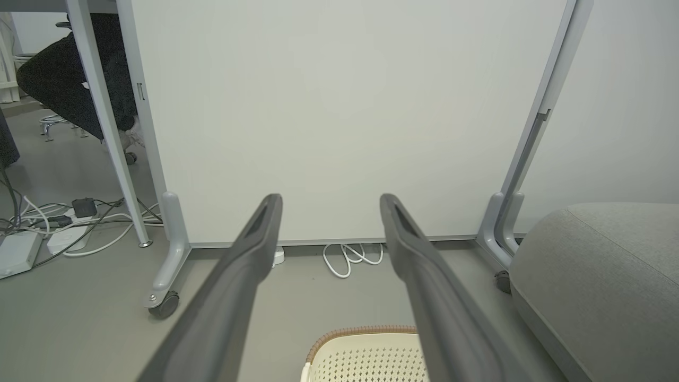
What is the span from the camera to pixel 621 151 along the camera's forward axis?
2.584ft

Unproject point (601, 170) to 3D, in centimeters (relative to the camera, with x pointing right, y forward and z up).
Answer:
(86.2, 81.2, 4.1)

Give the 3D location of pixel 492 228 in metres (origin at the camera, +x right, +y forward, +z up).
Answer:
(0.505, 0.842, -0.152)

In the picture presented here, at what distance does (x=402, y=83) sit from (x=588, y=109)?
0.567m

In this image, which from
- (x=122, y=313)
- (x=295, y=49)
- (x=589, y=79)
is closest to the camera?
(x=295, y=49)

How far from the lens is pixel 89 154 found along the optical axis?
4.621ft

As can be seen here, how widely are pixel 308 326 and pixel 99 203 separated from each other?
993 mm

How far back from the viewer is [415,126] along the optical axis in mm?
668

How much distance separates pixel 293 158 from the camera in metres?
0.664

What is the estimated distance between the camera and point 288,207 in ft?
2.367

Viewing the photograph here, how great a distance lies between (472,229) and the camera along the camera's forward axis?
2.797 feet

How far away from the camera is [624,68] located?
66.4 centimetres

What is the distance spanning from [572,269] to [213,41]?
2.771 ft

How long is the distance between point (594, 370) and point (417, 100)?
62.6 cm

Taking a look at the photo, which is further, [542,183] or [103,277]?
[542,183]

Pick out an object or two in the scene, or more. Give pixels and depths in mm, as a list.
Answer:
- basket (366, 350): 469 mm

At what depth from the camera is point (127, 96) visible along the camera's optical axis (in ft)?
3.886
